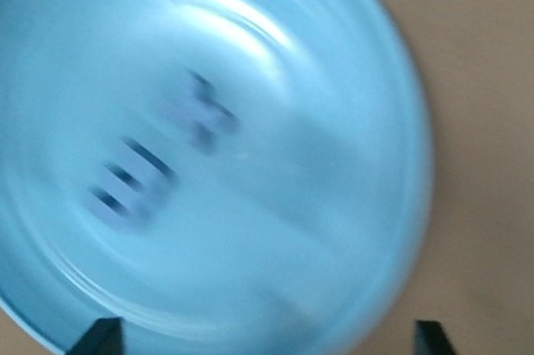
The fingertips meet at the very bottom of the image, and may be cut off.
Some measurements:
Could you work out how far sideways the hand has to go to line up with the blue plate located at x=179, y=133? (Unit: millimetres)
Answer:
Left by 40 millimetres
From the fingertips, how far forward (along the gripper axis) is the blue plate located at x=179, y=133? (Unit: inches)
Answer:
2.2 inches
